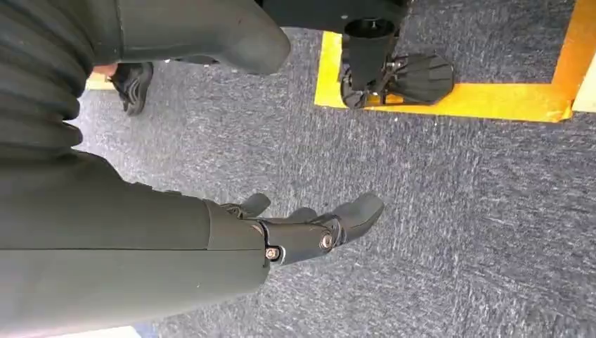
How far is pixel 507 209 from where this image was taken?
0.556 meters

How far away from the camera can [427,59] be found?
2.054 feet

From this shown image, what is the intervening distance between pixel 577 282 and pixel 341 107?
569 millimetres

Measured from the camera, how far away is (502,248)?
1.842ft

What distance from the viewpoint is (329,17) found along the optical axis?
0.275 m

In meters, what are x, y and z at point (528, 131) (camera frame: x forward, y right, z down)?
(0.535, 0.410, -0.071)

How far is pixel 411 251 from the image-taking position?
0.672 meters

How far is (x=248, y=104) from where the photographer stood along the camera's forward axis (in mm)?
1008

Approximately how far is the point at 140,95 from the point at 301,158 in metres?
1.065

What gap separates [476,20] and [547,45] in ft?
0.433

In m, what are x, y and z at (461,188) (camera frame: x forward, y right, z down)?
(0.606, 0.326, 0.035)

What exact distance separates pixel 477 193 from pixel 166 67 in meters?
1.309

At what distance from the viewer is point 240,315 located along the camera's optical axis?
106.1cm

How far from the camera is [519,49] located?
542 millimetres

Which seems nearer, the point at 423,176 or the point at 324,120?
the point at 423,176

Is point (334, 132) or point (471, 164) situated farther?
point (334, 132)

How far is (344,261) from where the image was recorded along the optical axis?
0.780 meters

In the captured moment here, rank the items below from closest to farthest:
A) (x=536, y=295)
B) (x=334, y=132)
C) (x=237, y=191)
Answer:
(x=536, y=295) < (x=334, y=132) < (x=237, y=191)

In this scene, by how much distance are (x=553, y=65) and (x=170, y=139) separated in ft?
4.261

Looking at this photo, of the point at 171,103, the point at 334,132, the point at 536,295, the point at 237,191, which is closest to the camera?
the point at 536,295

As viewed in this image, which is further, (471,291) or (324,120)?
(324,120)

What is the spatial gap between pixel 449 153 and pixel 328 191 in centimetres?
31.0

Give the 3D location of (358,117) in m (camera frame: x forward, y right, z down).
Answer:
(0.750, 0.149, -0.132)
